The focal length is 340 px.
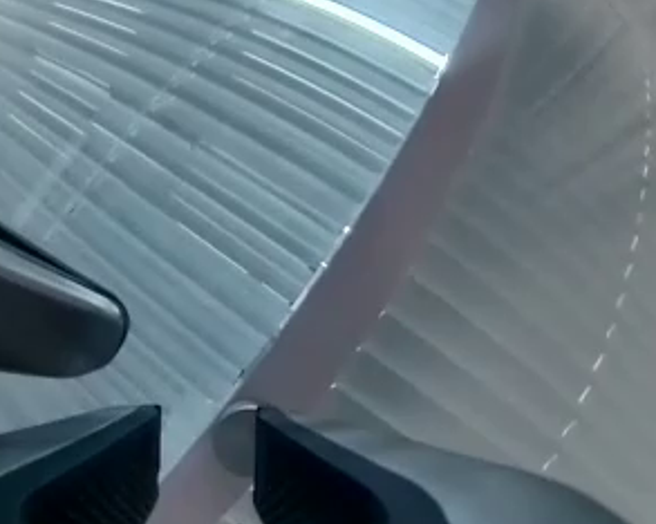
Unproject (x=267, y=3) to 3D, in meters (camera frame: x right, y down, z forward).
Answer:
(-0.034, -0.207, 0.229)

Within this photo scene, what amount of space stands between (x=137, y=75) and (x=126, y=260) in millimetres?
146

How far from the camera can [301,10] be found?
0.231 meters

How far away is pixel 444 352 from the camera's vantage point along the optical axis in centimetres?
19.7

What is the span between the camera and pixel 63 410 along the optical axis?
15.3 centimetres

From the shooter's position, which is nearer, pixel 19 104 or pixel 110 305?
pixel 110 305

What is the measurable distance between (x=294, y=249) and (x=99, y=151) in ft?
0.494

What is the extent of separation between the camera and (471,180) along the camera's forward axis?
21.5 cm

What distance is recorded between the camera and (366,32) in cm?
23.2

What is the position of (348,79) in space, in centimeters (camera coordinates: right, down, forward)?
(2.0, -12.3, 22.1)

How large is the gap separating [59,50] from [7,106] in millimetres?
70

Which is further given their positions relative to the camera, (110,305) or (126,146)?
(126,146)

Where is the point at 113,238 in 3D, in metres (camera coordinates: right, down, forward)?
(-0.130, -0.014, 0.177)

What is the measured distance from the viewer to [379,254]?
185 mm

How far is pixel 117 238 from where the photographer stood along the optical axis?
0.583 feet

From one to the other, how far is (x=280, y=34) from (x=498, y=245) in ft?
0.674

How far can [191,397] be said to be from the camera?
0.170m

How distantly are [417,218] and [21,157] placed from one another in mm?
280

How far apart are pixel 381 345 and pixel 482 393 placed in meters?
0.070

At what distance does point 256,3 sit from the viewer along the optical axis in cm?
22.8
